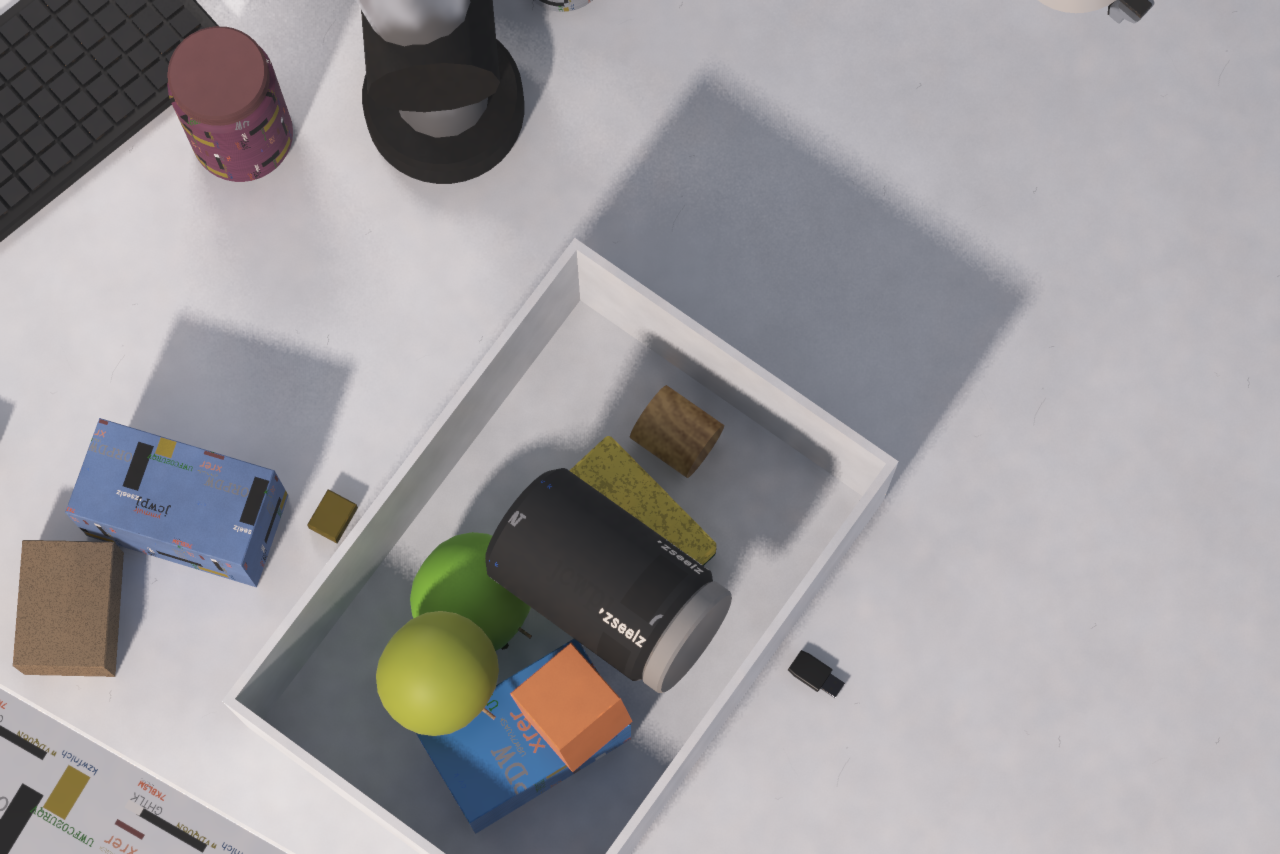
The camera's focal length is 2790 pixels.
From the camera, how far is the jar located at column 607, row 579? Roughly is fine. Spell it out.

one hundred seventy-five centimetres

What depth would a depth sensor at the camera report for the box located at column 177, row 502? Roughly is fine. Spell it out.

one hundred eighty-five centimetres

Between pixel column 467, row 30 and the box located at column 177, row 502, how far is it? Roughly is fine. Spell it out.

thirty-seven centimetres

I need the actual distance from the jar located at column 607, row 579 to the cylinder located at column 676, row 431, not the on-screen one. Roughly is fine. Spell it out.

seventeen centimetres

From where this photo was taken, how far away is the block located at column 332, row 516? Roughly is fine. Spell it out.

one hundred ninety-one centimetres

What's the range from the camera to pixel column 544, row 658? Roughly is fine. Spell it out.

one hundred eighty-three centimetres

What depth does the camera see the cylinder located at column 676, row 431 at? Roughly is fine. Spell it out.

one hundred eighty-nine centimetres

